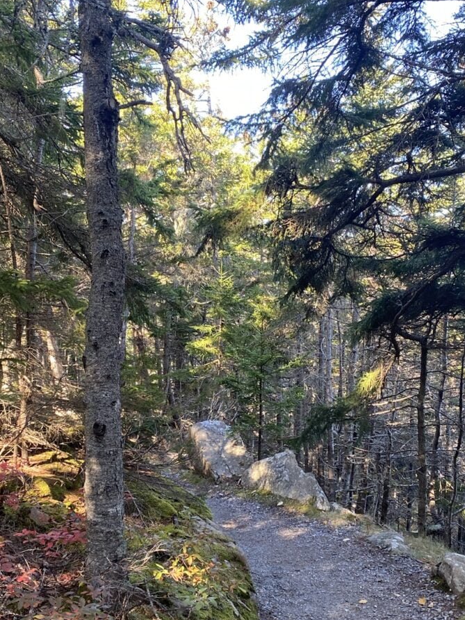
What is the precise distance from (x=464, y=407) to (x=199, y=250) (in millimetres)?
12547

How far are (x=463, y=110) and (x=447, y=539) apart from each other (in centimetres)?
1113

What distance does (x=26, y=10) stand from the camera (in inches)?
178

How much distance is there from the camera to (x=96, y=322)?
4.63 metres

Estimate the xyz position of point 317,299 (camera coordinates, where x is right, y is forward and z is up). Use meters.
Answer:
(2.00, 13.22, 0.21)

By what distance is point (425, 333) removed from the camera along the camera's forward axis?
13127mm

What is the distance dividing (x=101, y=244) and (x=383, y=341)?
985 cm

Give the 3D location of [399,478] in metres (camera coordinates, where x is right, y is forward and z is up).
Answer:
(6.66, 21.57, -6.81)

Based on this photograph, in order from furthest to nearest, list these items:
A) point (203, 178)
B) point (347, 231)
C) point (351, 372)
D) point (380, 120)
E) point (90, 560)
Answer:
1. point (351, 372)
2. point (203, 178)
3. point (347, 231)
4. point (380, 120)
5. point (90, 560)

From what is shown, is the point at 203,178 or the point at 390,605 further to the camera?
the point at 203,178

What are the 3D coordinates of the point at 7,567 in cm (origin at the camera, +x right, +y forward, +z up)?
(-181, 406, -207)

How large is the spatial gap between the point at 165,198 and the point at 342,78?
1117 cm

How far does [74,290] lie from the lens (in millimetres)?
7827

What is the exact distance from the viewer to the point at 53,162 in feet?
28.6

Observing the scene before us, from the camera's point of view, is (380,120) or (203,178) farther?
(203,178)

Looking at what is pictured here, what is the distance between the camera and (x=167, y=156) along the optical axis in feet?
69.6

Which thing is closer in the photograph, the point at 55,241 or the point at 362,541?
the point at 55,241

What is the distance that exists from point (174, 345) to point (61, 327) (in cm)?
1670

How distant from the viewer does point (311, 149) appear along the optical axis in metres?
9.55

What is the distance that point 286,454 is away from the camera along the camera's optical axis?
47.6 feet

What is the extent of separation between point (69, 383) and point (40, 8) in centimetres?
418

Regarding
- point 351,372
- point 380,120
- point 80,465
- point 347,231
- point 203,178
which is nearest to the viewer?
point 80,465

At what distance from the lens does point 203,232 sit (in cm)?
1276
